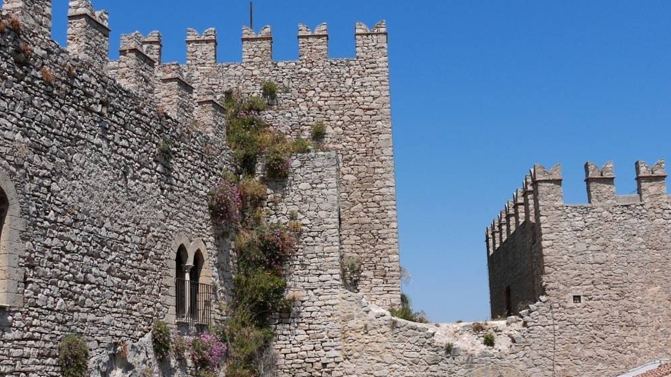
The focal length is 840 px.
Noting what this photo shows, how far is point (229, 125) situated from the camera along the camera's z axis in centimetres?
1909

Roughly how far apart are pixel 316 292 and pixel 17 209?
749 cm

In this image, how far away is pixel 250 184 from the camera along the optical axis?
1730cm

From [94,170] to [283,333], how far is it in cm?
588

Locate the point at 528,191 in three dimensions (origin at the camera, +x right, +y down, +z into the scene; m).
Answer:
(4.51, 0.06, 19.56)

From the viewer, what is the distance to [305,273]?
17.0m

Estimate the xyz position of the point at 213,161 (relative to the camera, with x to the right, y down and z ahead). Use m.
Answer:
(-2.40, -0.54, 16.51)

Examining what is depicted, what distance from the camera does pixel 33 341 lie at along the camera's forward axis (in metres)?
10.7

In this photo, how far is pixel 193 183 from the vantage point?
15.6 metres

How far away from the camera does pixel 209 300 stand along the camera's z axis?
15543mm

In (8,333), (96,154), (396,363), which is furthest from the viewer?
(396,363)

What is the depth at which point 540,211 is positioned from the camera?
18.5m

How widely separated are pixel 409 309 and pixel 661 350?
5468 millimetres

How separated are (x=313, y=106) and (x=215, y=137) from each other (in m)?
3.90

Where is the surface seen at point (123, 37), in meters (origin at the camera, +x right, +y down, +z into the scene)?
(-4.03, -2.87, 15.99)

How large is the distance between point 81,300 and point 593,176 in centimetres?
1173

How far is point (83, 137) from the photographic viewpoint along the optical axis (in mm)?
12325

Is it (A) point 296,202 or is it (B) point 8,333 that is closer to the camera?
(B) point 8,333

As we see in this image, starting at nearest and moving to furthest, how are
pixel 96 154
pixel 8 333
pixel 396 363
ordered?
pixel 8 333, pixel 96 154, pixel 396 363

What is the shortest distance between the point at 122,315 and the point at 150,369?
1.11m

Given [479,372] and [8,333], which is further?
[479,372]

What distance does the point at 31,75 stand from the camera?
11.2 m

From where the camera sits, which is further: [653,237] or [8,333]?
[653,237]
